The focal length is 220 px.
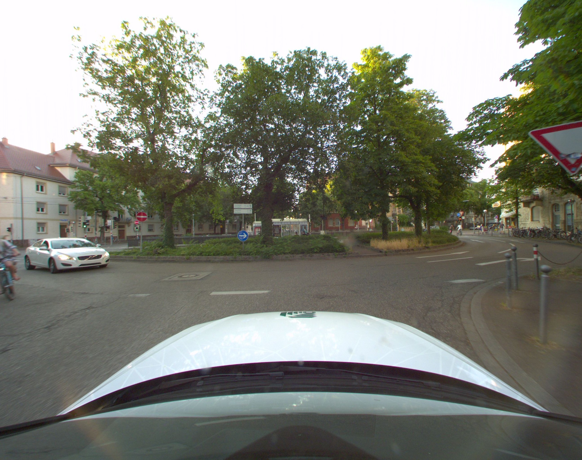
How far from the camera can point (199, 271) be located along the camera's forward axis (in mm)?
8575

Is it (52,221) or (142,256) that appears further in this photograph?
(52,221)

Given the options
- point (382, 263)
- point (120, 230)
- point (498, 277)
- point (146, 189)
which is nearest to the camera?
point (498, 277)

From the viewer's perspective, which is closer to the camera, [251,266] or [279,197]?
[251,266]

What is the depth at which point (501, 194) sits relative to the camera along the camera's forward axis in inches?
1119

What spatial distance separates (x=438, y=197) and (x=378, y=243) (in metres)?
7.71

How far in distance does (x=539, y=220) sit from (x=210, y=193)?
39559 mm

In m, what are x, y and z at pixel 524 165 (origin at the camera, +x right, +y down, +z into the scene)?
(18.97, -5.18, 18.01)

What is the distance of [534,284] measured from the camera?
17.8 ft

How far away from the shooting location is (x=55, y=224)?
113 ft

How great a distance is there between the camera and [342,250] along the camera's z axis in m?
12.2

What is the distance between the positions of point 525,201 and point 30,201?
219ft

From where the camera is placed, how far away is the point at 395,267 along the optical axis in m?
8.21

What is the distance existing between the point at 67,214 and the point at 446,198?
179 feet

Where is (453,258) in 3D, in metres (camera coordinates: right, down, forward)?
(7.23, 1.36, 9.93)

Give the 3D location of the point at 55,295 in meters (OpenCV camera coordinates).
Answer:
(-6.20, 1.71, 5.63)

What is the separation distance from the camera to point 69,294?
567 centimetres

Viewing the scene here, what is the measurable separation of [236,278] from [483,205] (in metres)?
87.3

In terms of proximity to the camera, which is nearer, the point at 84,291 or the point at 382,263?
the point at 84,291

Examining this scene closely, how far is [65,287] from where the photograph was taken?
6538 mm

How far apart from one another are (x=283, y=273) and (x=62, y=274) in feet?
29.4

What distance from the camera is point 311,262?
10.0 meters

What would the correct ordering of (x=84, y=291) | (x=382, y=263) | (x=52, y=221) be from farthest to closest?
1. (x=52, y=221)
2. (x=382, y=263)
3. (x=84, y=291)
